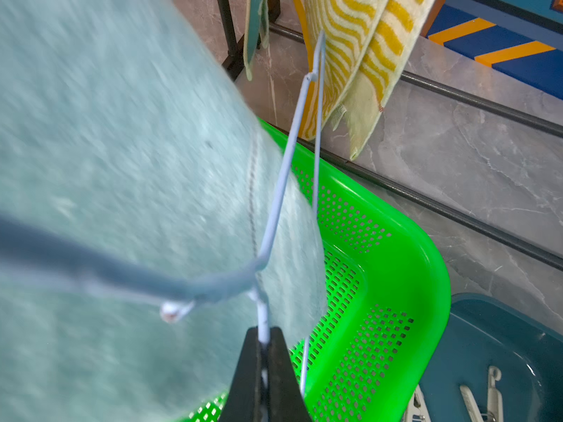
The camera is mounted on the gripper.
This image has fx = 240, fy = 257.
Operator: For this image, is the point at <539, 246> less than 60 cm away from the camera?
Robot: Yes.
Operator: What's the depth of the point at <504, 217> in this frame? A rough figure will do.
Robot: 34 cm.
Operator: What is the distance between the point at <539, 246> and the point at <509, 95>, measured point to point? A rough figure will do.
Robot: 23 cm.
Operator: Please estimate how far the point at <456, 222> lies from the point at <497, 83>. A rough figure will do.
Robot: 25 cm.
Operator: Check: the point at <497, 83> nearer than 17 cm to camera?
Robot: No.
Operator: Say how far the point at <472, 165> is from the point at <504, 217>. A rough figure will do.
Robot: 8 cm.
